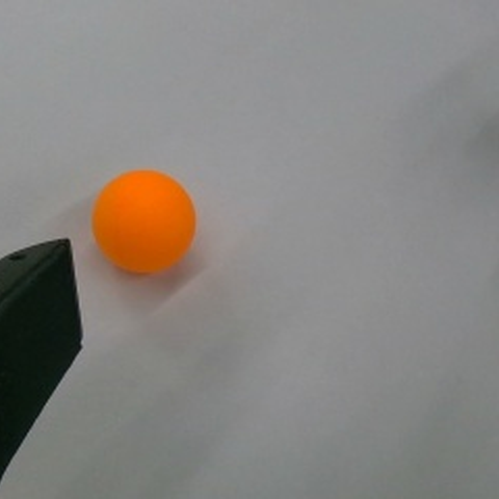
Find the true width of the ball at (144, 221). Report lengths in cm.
I'd say 4 centimetres.

